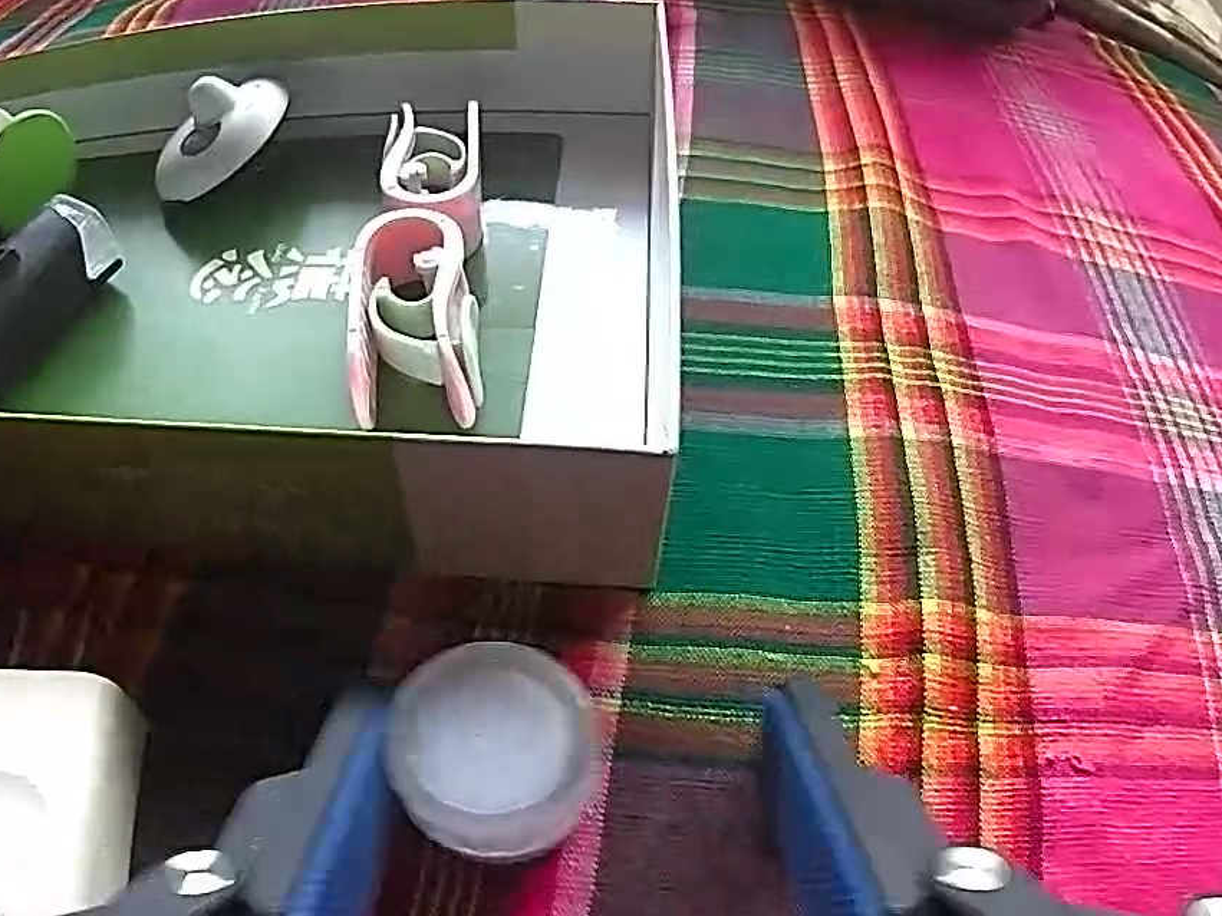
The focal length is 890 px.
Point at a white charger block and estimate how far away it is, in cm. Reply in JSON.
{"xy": [32, 761], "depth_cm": 10.1}
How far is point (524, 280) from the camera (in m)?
0.185
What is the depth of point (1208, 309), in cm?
19.2
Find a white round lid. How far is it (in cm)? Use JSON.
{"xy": [494, 735], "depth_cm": 10.6}
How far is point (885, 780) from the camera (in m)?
0.091
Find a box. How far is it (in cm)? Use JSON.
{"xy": [200, 348], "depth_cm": 17.4}
